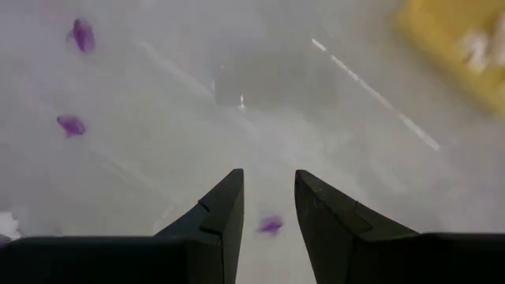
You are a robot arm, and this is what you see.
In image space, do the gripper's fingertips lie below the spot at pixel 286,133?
yes
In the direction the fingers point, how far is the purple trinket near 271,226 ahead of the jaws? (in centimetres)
10.9 centimeters
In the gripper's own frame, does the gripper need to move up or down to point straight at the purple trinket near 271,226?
down
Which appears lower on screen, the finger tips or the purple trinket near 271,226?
the purple trinket near 271,226
